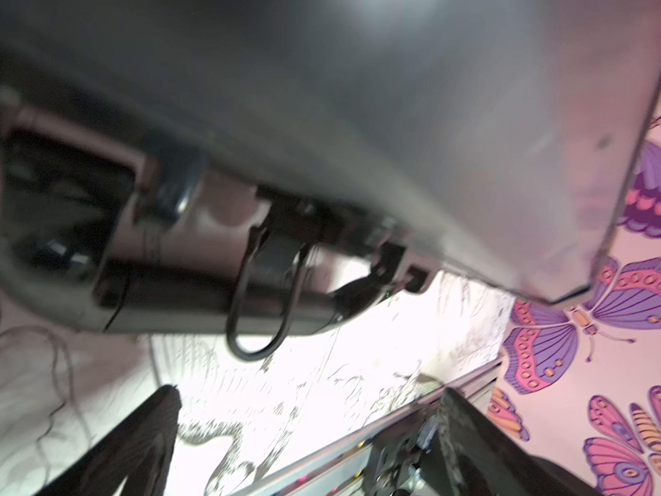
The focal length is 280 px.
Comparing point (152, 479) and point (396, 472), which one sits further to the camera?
point (396, 472)

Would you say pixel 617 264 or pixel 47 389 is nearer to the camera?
pixel 47 389

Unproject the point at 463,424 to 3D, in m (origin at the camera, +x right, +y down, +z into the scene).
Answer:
(0.037, 0.047, 0.083)

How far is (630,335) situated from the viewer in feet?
1.468

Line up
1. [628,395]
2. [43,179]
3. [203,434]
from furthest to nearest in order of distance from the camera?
[628,395]
[203,434]
[43,179]

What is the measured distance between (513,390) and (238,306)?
610mm

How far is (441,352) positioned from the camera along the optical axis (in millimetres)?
324

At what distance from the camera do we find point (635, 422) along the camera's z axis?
17.28 inches

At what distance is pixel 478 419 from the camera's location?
0.080 m

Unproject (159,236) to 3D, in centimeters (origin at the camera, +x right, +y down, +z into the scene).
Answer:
(-6.1, -0.4, 9.5)

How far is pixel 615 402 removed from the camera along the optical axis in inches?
17.82

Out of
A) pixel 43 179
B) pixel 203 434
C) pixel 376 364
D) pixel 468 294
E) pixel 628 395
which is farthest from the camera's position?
pixel 628 395

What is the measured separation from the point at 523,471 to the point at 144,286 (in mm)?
101

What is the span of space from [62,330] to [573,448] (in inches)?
26.50

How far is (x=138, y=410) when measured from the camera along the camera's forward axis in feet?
0.253

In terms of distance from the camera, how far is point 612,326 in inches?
18.15

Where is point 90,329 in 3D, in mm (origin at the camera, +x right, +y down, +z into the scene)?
(-66, 21, 73)

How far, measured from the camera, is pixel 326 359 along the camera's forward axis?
180 mm

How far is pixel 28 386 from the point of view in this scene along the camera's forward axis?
7.9 cm

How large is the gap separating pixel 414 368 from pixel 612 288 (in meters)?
0.397

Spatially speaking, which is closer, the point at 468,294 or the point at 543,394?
the point at 468,294

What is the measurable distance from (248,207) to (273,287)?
0.034 m

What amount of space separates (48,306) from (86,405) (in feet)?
0.171
